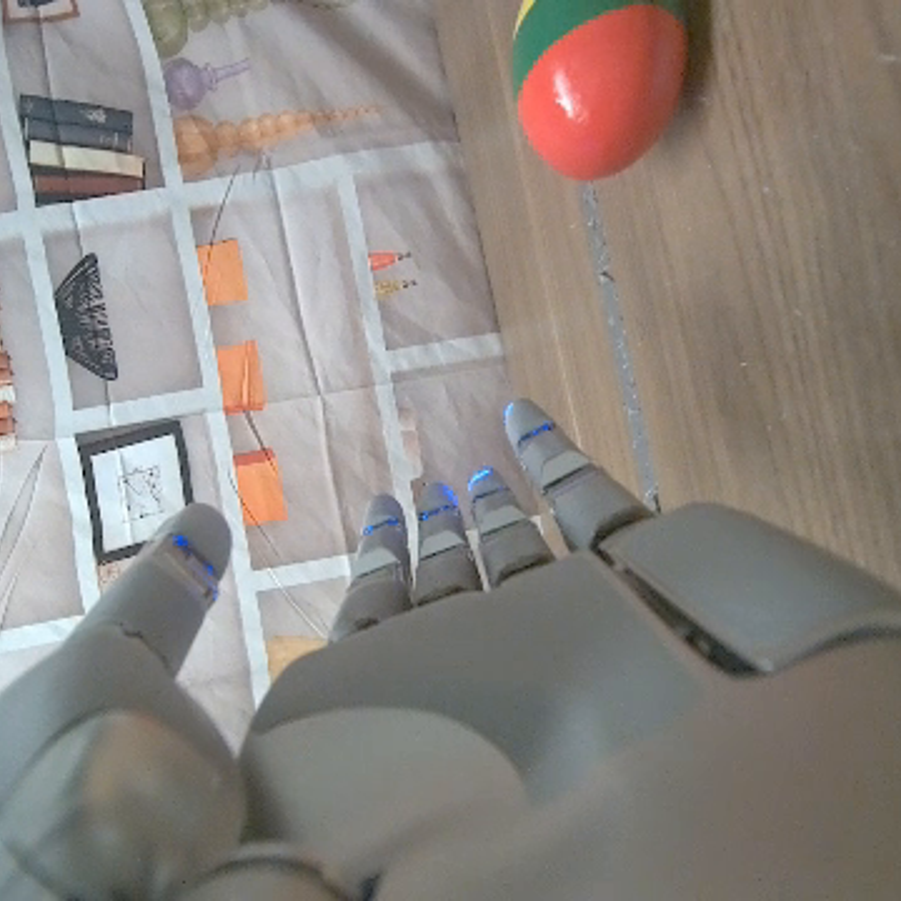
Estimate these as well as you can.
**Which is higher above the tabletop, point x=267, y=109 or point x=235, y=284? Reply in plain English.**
It's point x=235, y=284.

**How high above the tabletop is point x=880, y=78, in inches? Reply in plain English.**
It's 0.0 inches up.

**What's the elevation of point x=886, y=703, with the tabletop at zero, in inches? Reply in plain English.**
It's 3.3 inches up.

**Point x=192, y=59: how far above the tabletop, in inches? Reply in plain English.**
Its height is 9.1 inches.

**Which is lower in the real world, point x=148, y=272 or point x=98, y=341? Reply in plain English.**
It's point x=148, y=272.

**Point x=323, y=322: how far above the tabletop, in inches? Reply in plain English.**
It's 6.4 inches up.

